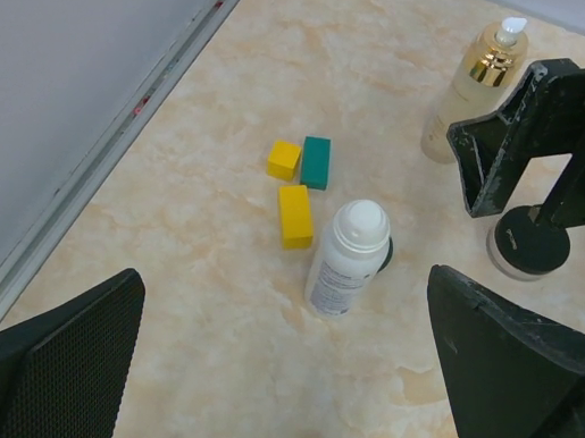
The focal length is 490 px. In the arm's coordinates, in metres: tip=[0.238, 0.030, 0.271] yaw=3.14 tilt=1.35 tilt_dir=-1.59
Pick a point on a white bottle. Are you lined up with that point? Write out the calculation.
White bottle: at (356, 236)
Spot straight below the gripper: (264, 395)
Offset right in the picture ~ 0.046 m
Offset up in the picture ~ 0.066 m
Picture right, in the arm's axes = (cos(yaw), sin(yaw)) = (cos(3.14), sin(3.14)) = (-1.000, 0.002)
Picture up, in the arm's axes = (-sin(yaw), cos(yaw)) = (-0.002, -1.000)
Move = offset right * picture right + offset up * picture up = 0.046 * (-1.000, 0.002) + 0.066 * (-0.002, -1.000) = (-0.046, -0.066) m
Goal = tip + move = (0.238, 0.030) + (-0.046, -0.066) = (0.192, -0.036) m
Distance to move = sqrt((-0.046)**2 + (-0.066)**2) = 0.080 m
Lined up (within 0.02 m)? 0.080 >= 0.02, so no
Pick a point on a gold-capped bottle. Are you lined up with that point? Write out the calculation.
Gold-capped bottle: at (492, 60)
Spot straight below the gripper: (264, 395)
Offset right in the picture ~ 0.164 m
Offset up in the picture ~ 0.220 m
Picture right, in the arm's axes = (cos(yaw), sin(yaw)) = (cos(3.14), sin(3.14)) = (-1.000, 0.002)
Picture up, in the arm's axes = (-sin(yaw), cos(yaw)) = (-0.002, -1.000)
Move = offset right * picture right + offset up * picture up = 0.164 * (-1.000, 0.002) + 0.220 * (-0.002, -1.000) = (-0.164, -0.220) m
Goal = tip + move = (0.238, 0.030) + (-0.164, -0.220) = (0.074, -0.190) m
Distance to move = sqrt((-0.164)**2 + (-0.220)**2) = 0.274 m
Lined up (within 0.02 m)? 0.274 >= 0.02, so no
